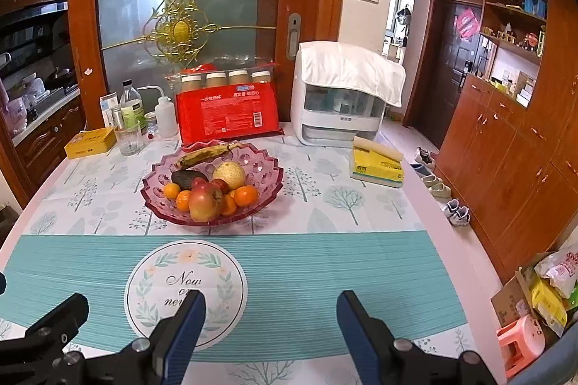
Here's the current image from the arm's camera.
### Which has the larger distance to the camera, the apple at pixel column 206, row 197 or the yellow box at pixel column 88, row 143? Answer in JSON.
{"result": "yellow box"}

### Estimate how far the yellow box at pixel column 88, row 143 lies from the apple at pixel column 206, row 197 in the physical scene. [centimetres] Answer in JSON.
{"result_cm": 57.2}

### need width of the apple at pixel column 206, row 197
[centimetres] Answer in JSON.
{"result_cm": 5.9}

